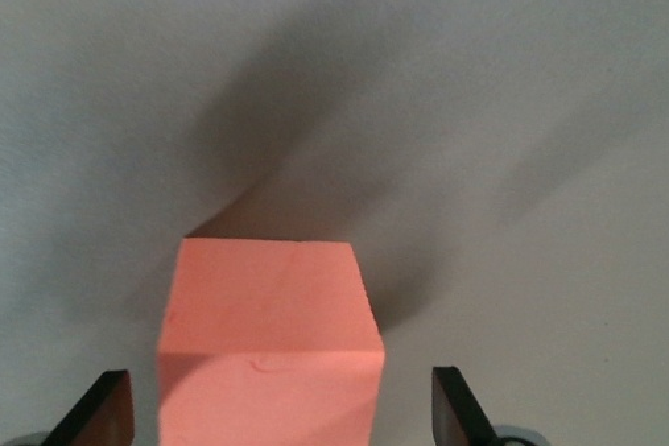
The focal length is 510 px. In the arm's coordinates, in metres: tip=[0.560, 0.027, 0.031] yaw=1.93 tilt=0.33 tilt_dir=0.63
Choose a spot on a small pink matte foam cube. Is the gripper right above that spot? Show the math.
Small pink matte foam cube: at (271, 351)
Going straight down, the gripper lands at: (283, 375)
Offset right in the picture ≈ -0.003 m
Offset up in the picture ≈ 0.026 m
Picture right, in the arm's axes = (cos(yaw), sin(yaw)) = (cos(1.93), sin(1.93)) = (-0.352, 0.936)
Picture up, in the arm's axes = (-sin(yaw), cos(yaw)) = (-0.936, -0.352)
Move = offset right × picture right + offset up × picture up = -0.003 × (-0.352, 0.936) + 0.026 × (-0.936, -0.352) = (-0.023, -0.012) m
Goal = tip + move = (0.560, 0.027) + (-0.023, -0.012) = (0.537, 0.015) m
Distance to move = √((-0.023)² + (-0.012)²) = 0.026 m
Lined up (within 0.02 m)? 0.026 ≥ 0.02, so no
